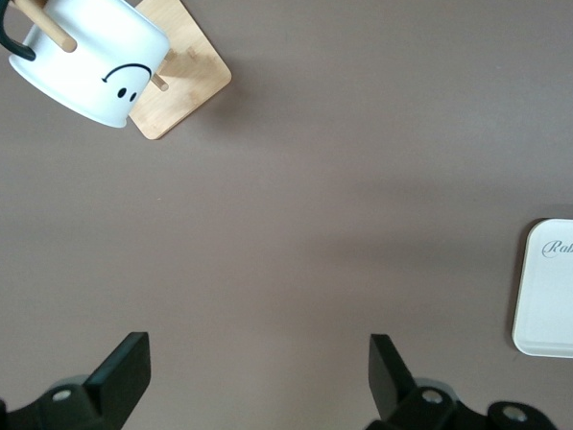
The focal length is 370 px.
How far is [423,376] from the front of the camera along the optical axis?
24.17 inches

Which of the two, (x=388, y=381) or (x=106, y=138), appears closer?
(x=388, y=381)

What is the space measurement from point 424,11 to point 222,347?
600 millimetres

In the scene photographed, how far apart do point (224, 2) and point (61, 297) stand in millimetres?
538

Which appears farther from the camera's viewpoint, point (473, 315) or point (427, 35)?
point (473, 315)

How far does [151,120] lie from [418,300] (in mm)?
499

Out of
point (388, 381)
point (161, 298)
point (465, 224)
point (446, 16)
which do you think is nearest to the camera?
point (388, 381)

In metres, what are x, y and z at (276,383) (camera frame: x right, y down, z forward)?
(-0.016, 0.286, 0.630)

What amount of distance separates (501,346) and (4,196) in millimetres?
840

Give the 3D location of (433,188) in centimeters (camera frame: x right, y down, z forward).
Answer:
(22.1, -4.0, 56.0)

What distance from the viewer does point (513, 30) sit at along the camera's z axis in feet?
1.69

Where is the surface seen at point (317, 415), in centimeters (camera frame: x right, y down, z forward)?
(5.3, 34.4, 63.7)

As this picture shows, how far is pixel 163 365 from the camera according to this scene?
63.4 cm

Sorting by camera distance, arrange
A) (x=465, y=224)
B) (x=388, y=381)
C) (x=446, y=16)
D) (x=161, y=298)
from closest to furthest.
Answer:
(x=388, y=381) → (x=446, y=16) → (x=465, y=224) → (x=161, y=298)

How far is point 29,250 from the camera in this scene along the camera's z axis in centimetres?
60.9

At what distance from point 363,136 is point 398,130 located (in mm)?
52

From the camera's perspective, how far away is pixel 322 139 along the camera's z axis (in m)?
0.56

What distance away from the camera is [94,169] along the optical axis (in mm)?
580

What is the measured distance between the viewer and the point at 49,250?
607 millimetres

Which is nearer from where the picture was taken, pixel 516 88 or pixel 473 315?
pixel 516 88

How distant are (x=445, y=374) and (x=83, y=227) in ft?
2.10

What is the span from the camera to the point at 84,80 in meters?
0.28

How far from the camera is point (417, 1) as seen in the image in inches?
20.23
